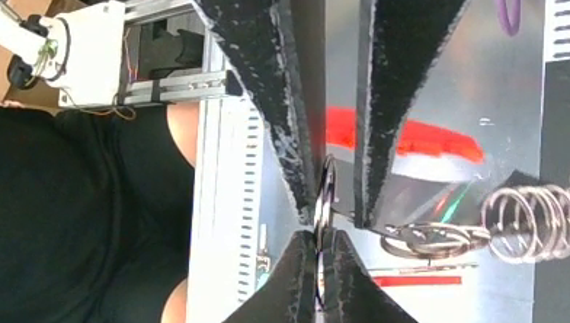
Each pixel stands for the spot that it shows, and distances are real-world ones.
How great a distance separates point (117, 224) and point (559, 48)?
2.443 ft

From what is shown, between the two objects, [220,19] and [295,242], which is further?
[295,242]

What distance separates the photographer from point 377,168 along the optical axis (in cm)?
13.5

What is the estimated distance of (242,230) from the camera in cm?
74.8

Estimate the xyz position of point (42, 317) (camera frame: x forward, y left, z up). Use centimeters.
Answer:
(100.5, 37.7, -24.5)

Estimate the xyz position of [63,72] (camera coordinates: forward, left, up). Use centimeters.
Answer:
(91.9, 31.5, 12.8)

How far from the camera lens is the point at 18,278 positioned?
3.169 feet

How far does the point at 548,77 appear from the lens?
0.494 meters

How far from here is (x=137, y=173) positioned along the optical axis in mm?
1036

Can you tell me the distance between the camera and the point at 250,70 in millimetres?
118

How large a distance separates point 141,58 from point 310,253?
845mm

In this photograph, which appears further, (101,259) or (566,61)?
(101,259)

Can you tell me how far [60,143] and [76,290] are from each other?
0.780 ft

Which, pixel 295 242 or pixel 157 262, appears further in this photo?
pixel 157 262

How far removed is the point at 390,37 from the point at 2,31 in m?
0.902

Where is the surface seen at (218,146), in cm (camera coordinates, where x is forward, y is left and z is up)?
(79.0, 8.1, 1.9)

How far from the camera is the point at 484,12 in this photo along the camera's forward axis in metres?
0.541

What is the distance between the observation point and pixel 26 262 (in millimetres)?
967

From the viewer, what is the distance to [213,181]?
794mm

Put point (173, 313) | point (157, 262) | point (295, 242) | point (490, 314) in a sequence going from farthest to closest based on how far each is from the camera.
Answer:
point (157, 262), point (173, 313), point (490, 314), point (295, 242)

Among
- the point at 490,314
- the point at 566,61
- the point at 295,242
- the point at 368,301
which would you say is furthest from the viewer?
the point at 490,314

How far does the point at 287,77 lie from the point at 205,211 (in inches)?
27.26

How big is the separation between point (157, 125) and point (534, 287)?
2.193 feet
